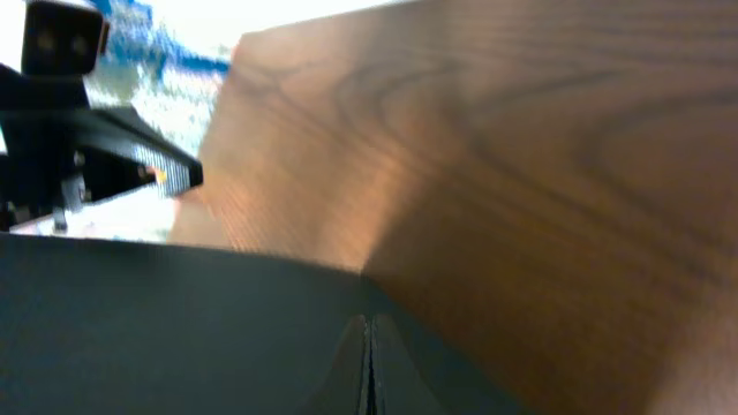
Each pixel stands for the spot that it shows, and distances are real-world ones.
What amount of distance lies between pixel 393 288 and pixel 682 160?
183 millimetres

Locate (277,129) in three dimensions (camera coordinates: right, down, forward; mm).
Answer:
(-123, -106, 519)

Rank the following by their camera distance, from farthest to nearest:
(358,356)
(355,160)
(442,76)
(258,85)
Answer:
(258,85), (355,160), (442,76), (358,356)

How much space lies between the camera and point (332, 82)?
0.427 m

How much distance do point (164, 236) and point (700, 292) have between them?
99.8cm

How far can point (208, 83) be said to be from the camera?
2.766 feet

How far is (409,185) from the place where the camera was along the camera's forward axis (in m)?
0.290

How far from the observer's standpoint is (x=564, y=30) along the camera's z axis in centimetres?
21.9

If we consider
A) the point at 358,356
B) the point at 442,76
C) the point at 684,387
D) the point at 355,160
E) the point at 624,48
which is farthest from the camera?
the point at 355,160

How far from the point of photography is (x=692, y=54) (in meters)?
0.167

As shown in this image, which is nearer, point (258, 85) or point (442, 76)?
point (442, 76)

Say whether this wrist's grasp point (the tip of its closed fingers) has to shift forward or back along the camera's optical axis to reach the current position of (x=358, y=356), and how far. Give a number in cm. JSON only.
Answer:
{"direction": "back", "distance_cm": 2.2}

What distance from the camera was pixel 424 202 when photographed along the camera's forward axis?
0.896 ft

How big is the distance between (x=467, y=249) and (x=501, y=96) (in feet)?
0.335

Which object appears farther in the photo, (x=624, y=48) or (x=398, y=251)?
(x=398, y=251)

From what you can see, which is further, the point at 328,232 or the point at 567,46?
the point at 328,232

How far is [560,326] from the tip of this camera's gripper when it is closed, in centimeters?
13.4

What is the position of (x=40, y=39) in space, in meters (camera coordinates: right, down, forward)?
(-0.168, -0.086, 0.192)

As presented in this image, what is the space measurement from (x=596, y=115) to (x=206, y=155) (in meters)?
0.753

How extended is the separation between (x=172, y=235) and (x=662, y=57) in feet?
3.049

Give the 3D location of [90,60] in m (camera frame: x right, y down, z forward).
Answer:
(-0.164, -0.087, 0.221)

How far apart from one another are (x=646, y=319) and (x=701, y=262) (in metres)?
0.032

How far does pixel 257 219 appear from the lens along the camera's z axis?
0.501m

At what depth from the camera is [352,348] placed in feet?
0.249

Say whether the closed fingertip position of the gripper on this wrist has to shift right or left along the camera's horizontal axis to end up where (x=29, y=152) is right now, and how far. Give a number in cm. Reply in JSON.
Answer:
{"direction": "left", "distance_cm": 18.3}

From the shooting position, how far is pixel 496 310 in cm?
21.2

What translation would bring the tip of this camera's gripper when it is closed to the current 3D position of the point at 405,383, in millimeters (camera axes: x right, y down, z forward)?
(7, -4, -31)
